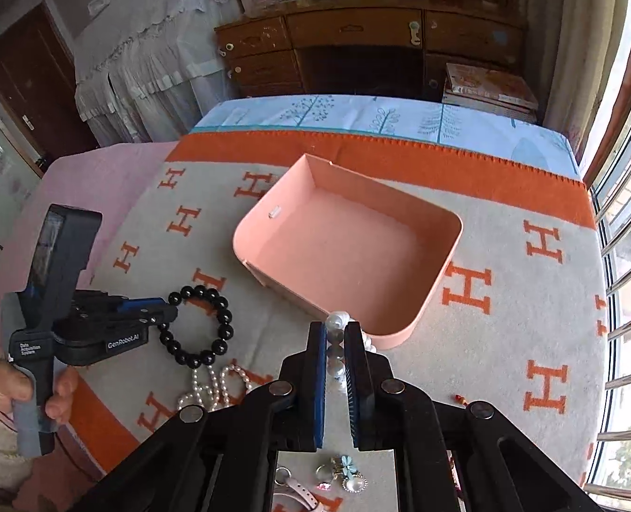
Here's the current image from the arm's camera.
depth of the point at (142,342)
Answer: 18.6 centimeters
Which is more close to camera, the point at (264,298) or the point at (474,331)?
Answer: the point at (474,331)
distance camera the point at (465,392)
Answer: 18.8 centimeters
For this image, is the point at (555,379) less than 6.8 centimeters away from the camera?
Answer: no
